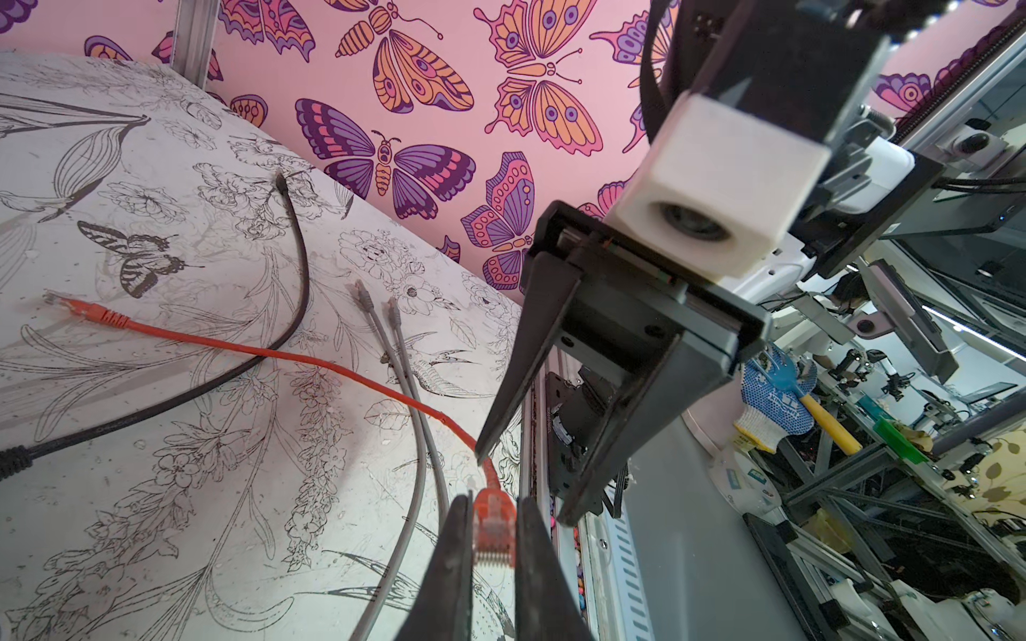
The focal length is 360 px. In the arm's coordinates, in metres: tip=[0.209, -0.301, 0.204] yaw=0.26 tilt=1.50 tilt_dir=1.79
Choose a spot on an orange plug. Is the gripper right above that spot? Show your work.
Orange plug: at (493, 503)
Going straight down, the gripper lands at: (483, 528)
Error right in the picture ≈ 0.006 m
Error up in the picture ≈ 0.010 m
Picture right, in the arm's axes = (cos(yaw), sin(yaw)) = (cos(0.26), sin(0.26)) = (0.966, 0.257)
Picture up, in the arm's axes = (-sin(yaw), cos(yaw)) = (-0.257, 0.966)
Move = error right * picture right + error up * picture up = 0.006 * (0.966, 0.257) + 0.010 * (-0.257, 0.966) = (0.003, 0.011) m
Target = tip + move = (0.209, -0.301) + (0.003, 0.011) = (0.212, -0.290) m
Length of the move = sqrt(0.003^2 + 0.011^2) = 0.011 m
Lined up (within 0.02 m)? 0.011 < 0.02, so yes
